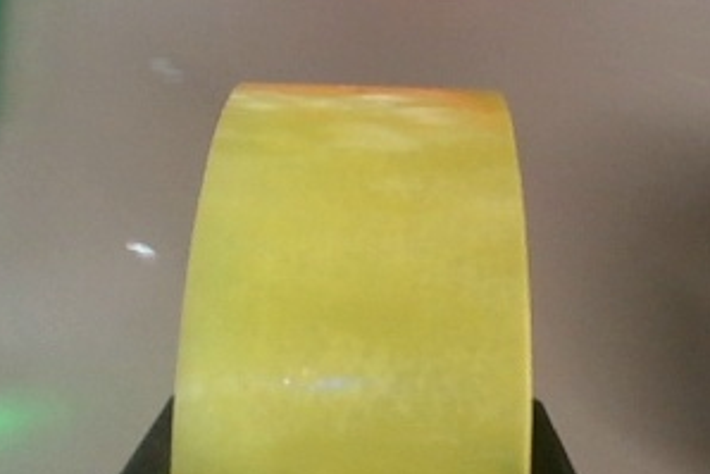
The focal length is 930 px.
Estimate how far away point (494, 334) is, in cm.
12.4
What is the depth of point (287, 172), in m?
0.138
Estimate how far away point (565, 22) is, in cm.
35.8
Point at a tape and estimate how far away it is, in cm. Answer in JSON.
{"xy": [353, 375], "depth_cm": 12.2}
